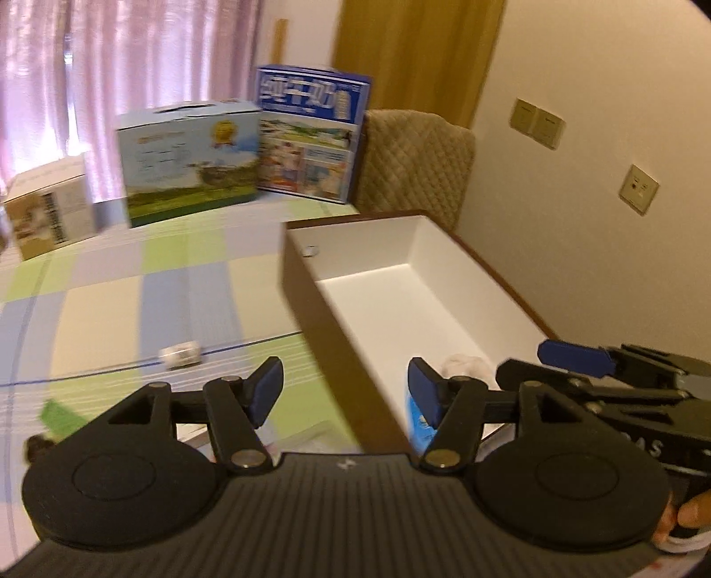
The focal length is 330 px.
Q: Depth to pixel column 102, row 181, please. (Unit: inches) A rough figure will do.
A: approx. 47 in
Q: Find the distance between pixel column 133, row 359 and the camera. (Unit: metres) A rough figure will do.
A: approx. 0.35 m
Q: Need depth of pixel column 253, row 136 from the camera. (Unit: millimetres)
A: approx. 568 mm
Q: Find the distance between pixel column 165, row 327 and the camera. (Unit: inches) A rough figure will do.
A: approx. 16 in
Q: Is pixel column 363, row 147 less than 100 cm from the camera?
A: yep
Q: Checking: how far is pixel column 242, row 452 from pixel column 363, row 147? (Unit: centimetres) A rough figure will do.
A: approx. 77 cm
